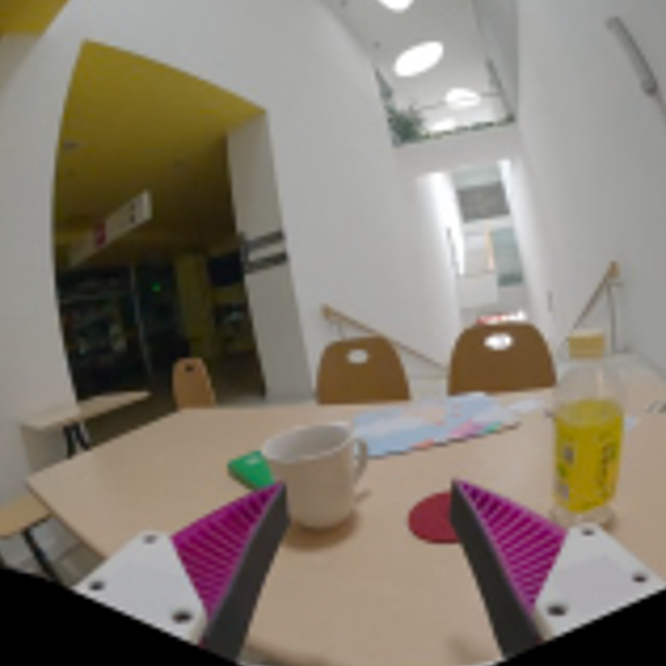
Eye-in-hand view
- Can you see whether pixel (x=200, y=461) or pixel (x=335, y=145) is farther from the camera?
= pixel (x=335, y=145)
- How far would I have to move to get from pixel (x=301, y=491) to pixel (x=200, y=461) in a straight line? Answer in cm.
= 35.3
- How far from pixel (x=335, y=145) is pixel (x=288, y=604)? Answer in cm.
= 503.0
- Less than 77 cm from the camera: is that where pixel (x=301, y=491) is?
= Yes.
- What's the front-to-back distance from pixel (x=533, y=457) to pixel (x=158, y=111), relative to the camera? Answer in cm.
= 242.5
